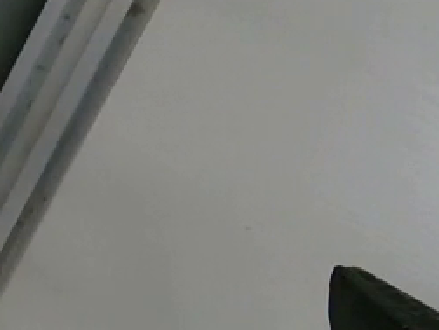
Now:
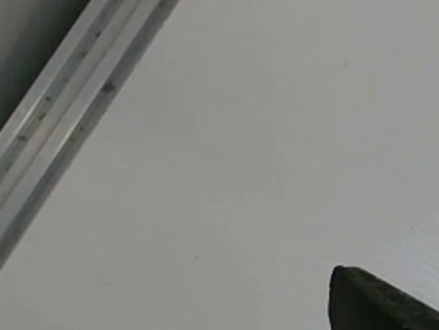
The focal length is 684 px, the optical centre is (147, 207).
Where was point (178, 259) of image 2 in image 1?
[227, 231]
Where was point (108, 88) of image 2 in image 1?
[137, 10]
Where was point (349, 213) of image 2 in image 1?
[436, 173]
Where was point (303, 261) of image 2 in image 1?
[377, 231]
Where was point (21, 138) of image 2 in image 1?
[40, 74]
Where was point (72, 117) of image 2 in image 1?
[95, 53]
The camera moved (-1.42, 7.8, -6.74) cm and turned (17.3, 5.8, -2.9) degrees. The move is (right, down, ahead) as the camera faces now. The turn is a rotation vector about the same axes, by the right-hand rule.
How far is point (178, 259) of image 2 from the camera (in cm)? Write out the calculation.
Match in image 1: (227, 231)
Lens distortion: small
Without the rotation = (227, 231) rotated by (-17.3, -5.8, 2.9) degrees = (153, 448)
Shift in y = 448 - 259 = 189 px
Pixels from centre = 448 - 207 = 241 px
Depth = (focal length * move down - pixels from centre * move ahead) / shift = (684 * 7.8 - 241 * (-6.74)) / 189 = (5335.2 - (-1624.34)) / 189 = 6959.54 / 189 = 36.8 cm
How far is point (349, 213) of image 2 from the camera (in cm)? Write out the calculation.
Match in image 1: (436, 173)
Lens distortion: small
Without the rotation = (436, 173) rotated by (-17.3, -5.8, 2.9) degrees = (361, 394)
Shift in y = 394 - 213 = 181 px
Pixels from centre = 394 - 207 = 187 px
Depth = (focal length * move down - pixels from centre * move ahead) / shift = (684 * 7.8 - 187 * (-6.74)) / 181 = (5335.2 - (-1260.38)) / 181 = 6595.58 / 181 = 36.4 cm
